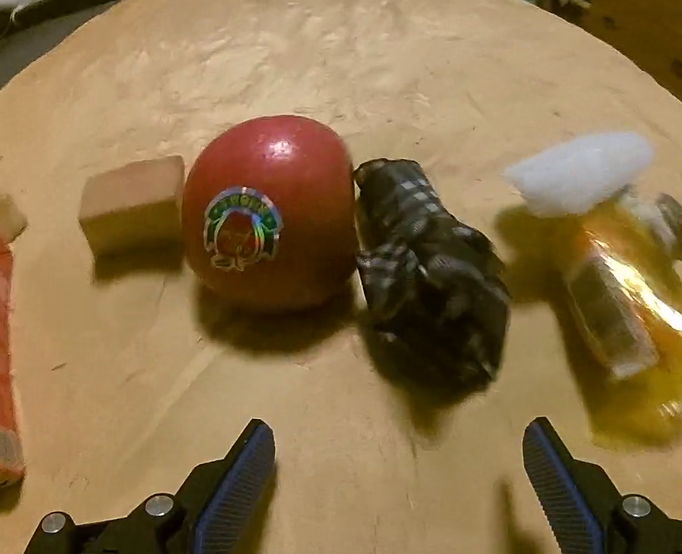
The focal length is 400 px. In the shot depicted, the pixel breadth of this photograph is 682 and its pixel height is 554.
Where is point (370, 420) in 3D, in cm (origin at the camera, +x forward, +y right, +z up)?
(14.1, 1.0, -5.2)

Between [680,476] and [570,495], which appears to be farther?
[680,476]

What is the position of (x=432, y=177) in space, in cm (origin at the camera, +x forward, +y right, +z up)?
(23.5, 5.4, 6.1)

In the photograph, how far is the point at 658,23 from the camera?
0.836 meters

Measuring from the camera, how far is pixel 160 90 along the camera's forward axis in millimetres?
337

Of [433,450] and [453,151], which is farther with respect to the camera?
[453,151]

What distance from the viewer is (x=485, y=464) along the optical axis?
12.8 centimetres

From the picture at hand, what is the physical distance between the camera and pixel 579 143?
173 millimetres

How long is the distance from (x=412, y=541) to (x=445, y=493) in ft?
0.069

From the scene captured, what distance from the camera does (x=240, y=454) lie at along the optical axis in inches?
3.73

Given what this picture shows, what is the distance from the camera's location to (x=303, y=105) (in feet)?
0.976

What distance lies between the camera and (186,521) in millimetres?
70

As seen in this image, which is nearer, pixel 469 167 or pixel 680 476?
pixel 680 476

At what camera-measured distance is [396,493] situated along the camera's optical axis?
123mm

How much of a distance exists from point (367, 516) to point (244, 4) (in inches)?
30.33

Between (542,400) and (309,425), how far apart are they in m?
0.094

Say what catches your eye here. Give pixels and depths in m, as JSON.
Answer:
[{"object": "tan tabletop", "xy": [399, 60], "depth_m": 0.371}, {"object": "red apple", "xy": [268, 214], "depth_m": 0.139}, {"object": "yellow packet", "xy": [635, 303], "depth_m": 0.128}, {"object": "crumpled dark wrapper", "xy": [432, 277], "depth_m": 0.129}]

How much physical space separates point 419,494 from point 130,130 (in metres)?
0.324
